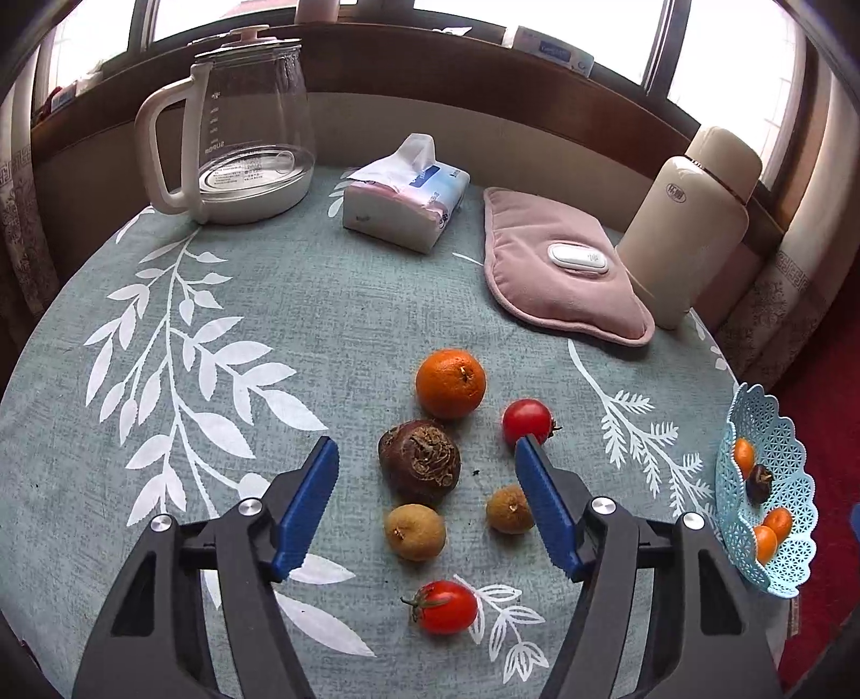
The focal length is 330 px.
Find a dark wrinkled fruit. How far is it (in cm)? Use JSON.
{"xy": [419, 459], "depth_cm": 15.1}
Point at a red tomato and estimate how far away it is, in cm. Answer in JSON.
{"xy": [443, 607], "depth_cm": 10.6}
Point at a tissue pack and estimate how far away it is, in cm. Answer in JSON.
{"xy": [401, 200], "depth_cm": 26.0}
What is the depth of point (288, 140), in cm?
26.1
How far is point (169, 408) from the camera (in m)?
0.151
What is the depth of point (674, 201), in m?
0.239
